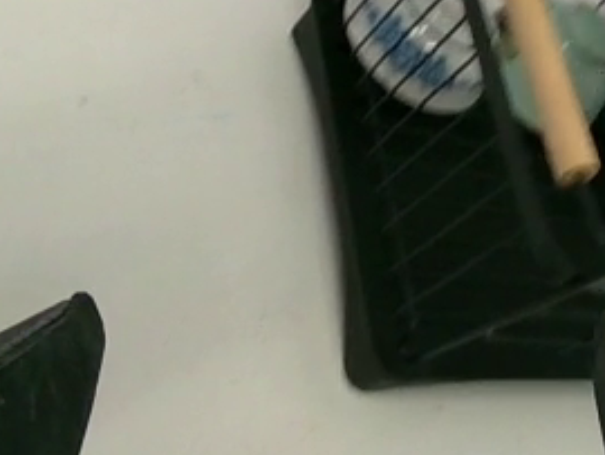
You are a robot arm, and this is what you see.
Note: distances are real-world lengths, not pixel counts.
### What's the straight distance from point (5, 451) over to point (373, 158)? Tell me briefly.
47.1cm

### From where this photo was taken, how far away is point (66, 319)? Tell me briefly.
I'd estimate 14.0cm.

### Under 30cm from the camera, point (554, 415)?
no

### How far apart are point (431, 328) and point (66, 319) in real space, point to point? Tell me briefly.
~41.9cm

